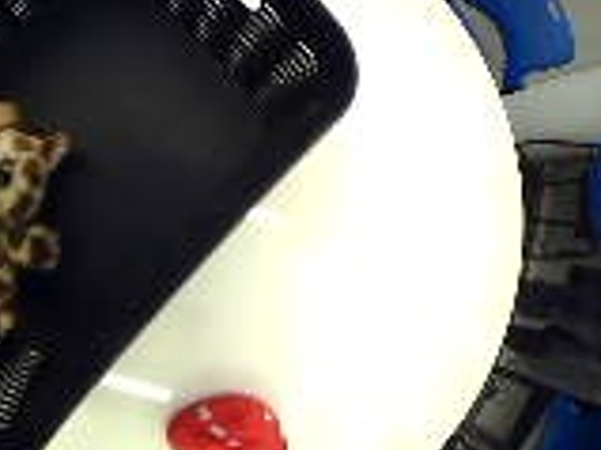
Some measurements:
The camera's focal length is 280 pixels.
(1) What's the depth to point [466, 164]?
Solution: 16.3 inches
(2) What's the depth to point [515, 221]?
Solution: 19.6 inches
(3) What's the depth to point [379, 391]?
Solution: 14.2 inches
(4) What's the depth to point [326, 361]?
Solution: 12.6 inches
(5) What's the depth to point [296, 183]?
Solution: 11.5 inches
(6) What's the depth to point [413, 240]?
Solution: 14.5 inches
(7) Please verify whether the lens is less than 23 inches from point [508, 43]. True or false?
Solution: False
(8) For the log: distance between point [296, 183] and point [508, 43]?
Solution: 47.6 inches
